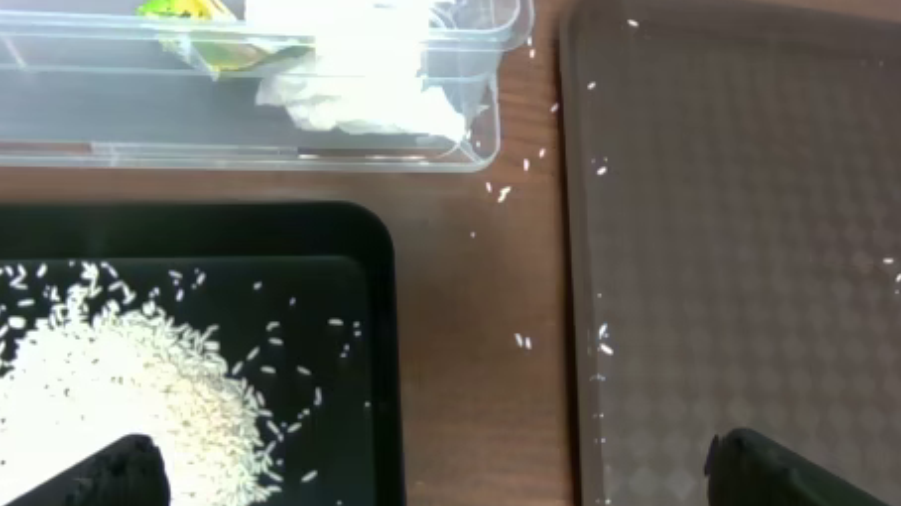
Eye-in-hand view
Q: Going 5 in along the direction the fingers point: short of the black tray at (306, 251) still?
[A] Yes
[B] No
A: [A]
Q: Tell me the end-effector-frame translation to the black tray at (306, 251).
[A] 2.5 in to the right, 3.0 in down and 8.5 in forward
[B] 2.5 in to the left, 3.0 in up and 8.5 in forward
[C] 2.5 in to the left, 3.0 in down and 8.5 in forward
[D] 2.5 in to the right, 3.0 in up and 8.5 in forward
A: [C]
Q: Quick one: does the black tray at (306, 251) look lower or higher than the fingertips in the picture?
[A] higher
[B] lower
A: [A]
